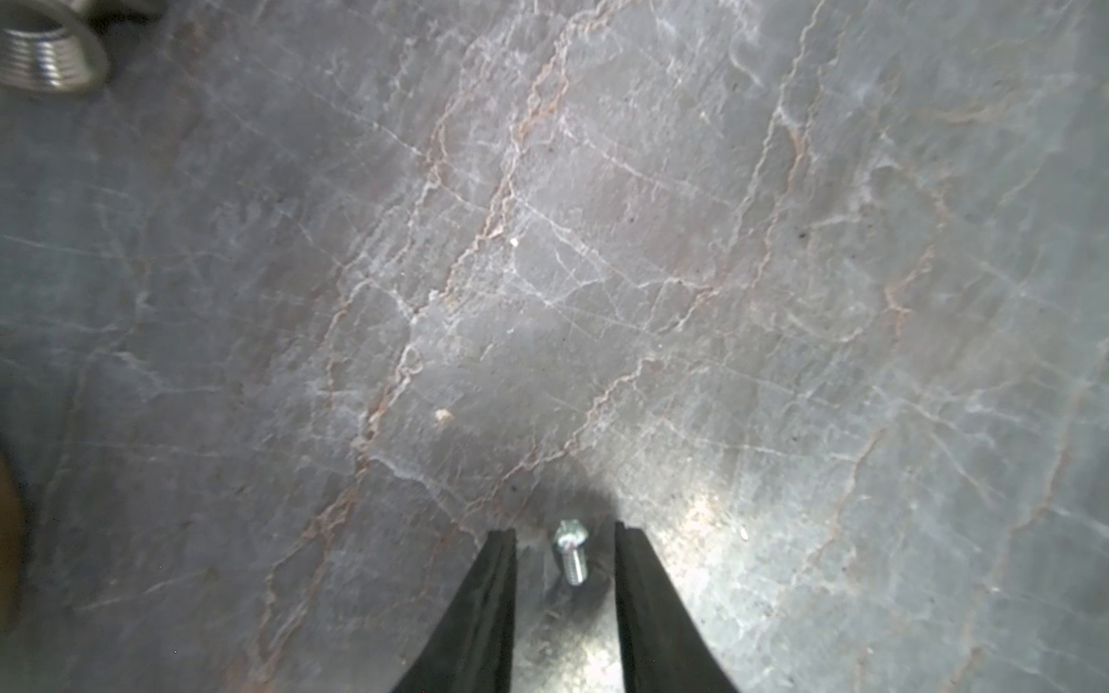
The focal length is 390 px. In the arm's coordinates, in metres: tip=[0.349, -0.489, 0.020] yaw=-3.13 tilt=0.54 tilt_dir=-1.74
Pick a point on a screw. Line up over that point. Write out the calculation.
Screw: pixel (572, 535)
Where the gripper would land: (558, 549)
Error right in the image ≈ 0.003 m
Error up in the image ≈ 0.003 m
Image right, in the arm's axes = (cos(yaw), sin(yaw)) = (cos(-3.13), sin(-3.13)) = (-1.000, -0.012)
Image up, in the arm's axes = (-sin(yaw), cos(yaw)) = (0.012, -1.000)
Move = error right * image right + error up * image up = 0.003 * (-1.000, -0.012) + 0.003 * (0.012, -1.000) = (-0.003, -0.003) m
Target = tip + move = (0.349, -0.489) + (-0.003, -0.003) = (0.346, -0.492) m
Length of the move = sqrt((-0.003)^2 + (-0.003)^2) = 0.004 m
Lined up already (within 0.02 m)? 0.004 < 0.02, so yes
